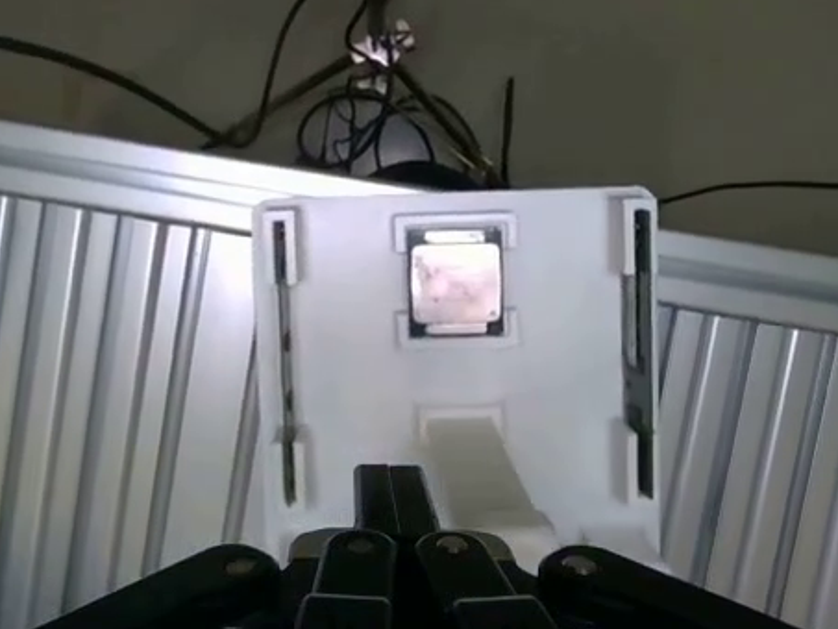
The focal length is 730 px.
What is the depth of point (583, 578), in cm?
10.2
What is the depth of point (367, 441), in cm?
36.3
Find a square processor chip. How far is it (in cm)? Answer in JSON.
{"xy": [455, 263], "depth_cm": 34.5}
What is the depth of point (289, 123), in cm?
115.2
